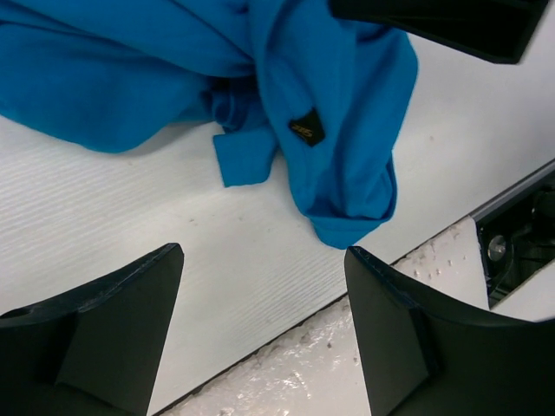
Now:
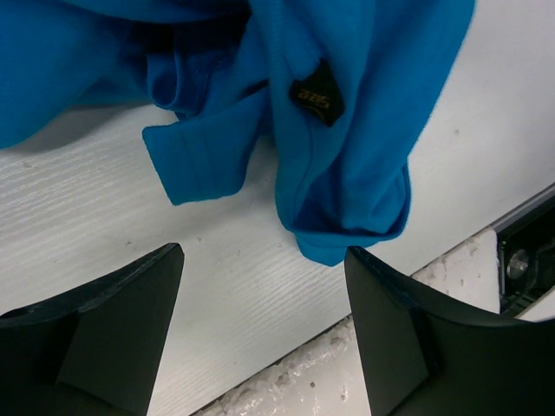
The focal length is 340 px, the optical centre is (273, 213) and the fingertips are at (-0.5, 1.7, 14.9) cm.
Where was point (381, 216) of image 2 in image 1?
[373, 203]
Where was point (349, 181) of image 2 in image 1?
[349, 179]
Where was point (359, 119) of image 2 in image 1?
[351, 136]
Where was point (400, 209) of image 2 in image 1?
[389, 199]
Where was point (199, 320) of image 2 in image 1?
[240, 283]
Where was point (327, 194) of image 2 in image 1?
[334, 189]
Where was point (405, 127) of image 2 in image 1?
[383, 140]
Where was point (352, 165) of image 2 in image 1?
[350, 168]
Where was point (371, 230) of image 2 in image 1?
[369, 217]
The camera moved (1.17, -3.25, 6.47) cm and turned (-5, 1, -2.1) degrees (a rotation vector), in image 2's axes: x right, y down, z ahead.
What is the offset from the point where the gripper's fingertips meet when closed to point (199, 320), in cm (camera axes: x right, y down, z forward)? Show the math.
Same point in image 1: (240, 283)
Lens distortion: small
Corrected for the turn = (240, 283) rotated by (5, -1, 2.1) degrees = (233, 251)
Shift in y = 251 - 320 = -69 px
Pixels from centre = 251 - 213 = 38 px
Depth = (focal length * move down - pixels from centre * move ahead) / shift = (340 * (-3.25) - 38 * 6.47) / (-69) = (-1105 - 245.86) / (-69) = -1350.86 / (-69) = 19.6 cm
Right of the camera = (x - centre x) * depth / focal length = (199 - 273) * 19.6 / 340 = -4.3 cm
Down from the camera = (y - centre y) * depth / focal length = (320 - 213) * 19.6 / 340 = 6.2 cm
Offset = (right, down, depth) - fingertips = (-4.3, 6.2, 19.6) - (-0.5, 1.7, 14.9) = (-3.8, 4.5, 4.7) cm
Is that point where the fingertips would close? no
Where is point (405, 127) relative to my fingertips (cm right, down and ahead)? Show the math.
Same point in image 1: (383, 140)
Lens distortion: small
Corrected for the turn = (383, 140) rotated by (5, -1, 2.1) degrees = (382, 113)
Shift in x = 382 - 405 = -23 px
Pixels from centre = 382 - 273 = 109 px
Depth = (focal length * move right - pixels from centre * move ahead) / shift = (340 * 1.17 - 109 * 6.47) / (-23) = (397.8 - 705.23) / (-23) = -307.43 / (-23) = 13.4 cm
Right of the camera = (x - centre x) * depth / focal length = (405 - 273) * 13.4 / 340 = 5.2 cm
Down from the camera = (y - centre y) * depth / focal length = (127 - 213) * 13.4 / 340 = -3.4 cm
Offset = (right, down, depth) - fingertips = (5.2, -3.4, 13.4) - (-0.5, 1.7, 14.9) = (5.7, -5.1, -1.5) cm
Is that point where the fingertips would close? no
